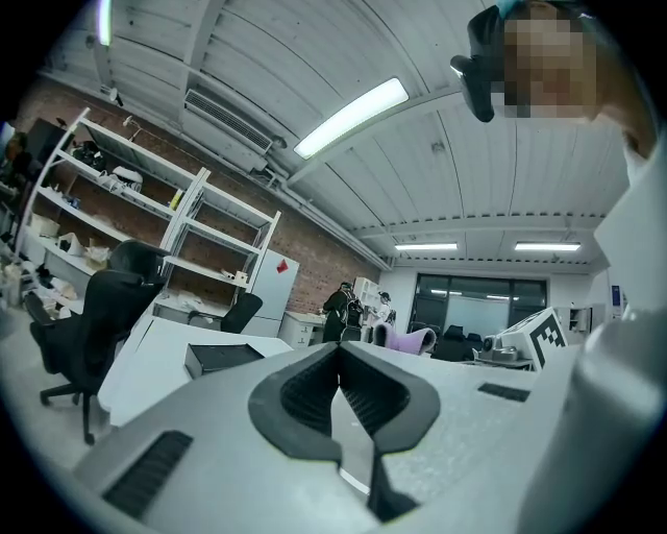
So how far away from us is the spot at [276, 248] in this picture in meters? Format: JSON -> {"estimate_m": 2.67}
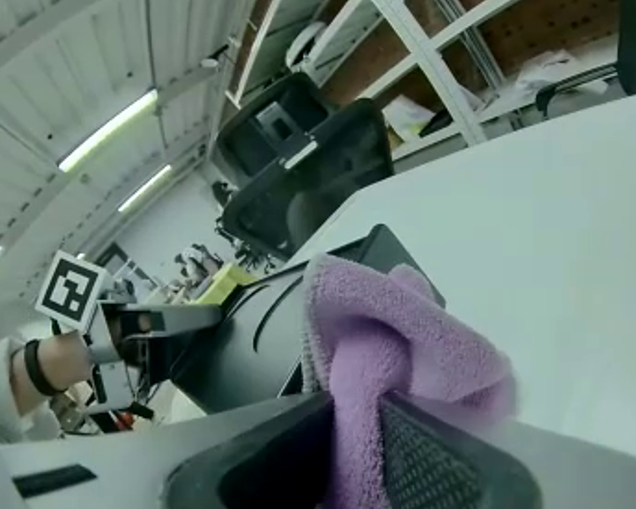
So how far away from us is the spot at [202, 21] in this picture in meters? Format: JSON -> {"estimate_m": 2.56}
